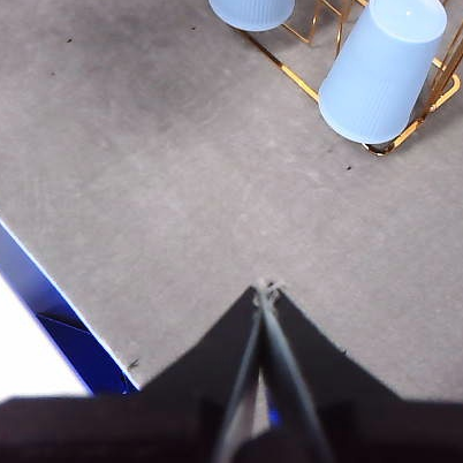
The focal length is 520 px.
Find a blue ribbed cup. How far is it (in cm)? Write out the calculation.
Pixel: (370, 89)
Opposite edges: (343, 46), (424, 79)
Span in pixels = √((424 − 343)² + (79 − 46)²) = 87 px
True span ≈ 6.6 cm
Distance = focal length × true span ÷ span in pixels = 520 × 6.6 ÷ 87 = 39.4 cm
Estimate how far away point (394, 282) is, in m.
0.436
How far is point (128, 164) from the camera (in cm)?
46.1
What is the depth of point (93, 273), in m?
0.419
